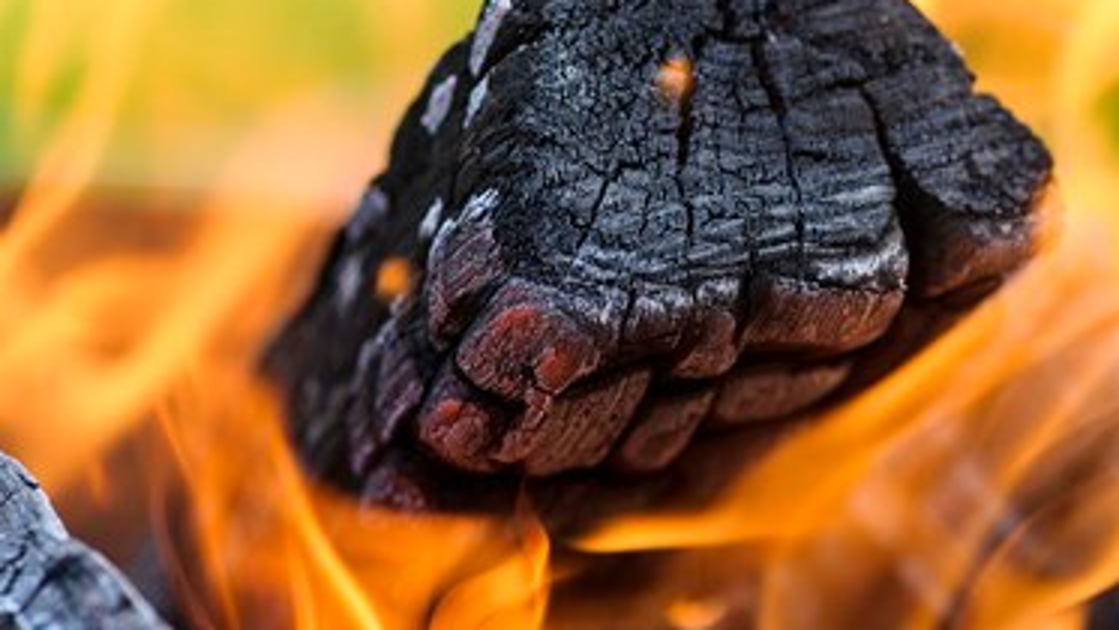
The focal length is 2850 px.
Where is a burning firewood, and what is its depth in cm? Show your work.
Position in the image: (655, 214)
Edge pixels: (295, 424), (949, 46)
Apparent size = √((949 − 295)² + (424 − 46)²) = 755 px
True size ≈ 9.0 cm
Depth = focal length × true size ÷ apparent size = 2850 × 9.0 ÷ 755 = 34.0 cm
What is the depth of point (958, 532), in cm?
41.4
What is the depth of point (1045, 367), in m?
0.413
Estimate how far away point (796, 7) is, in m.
0.349
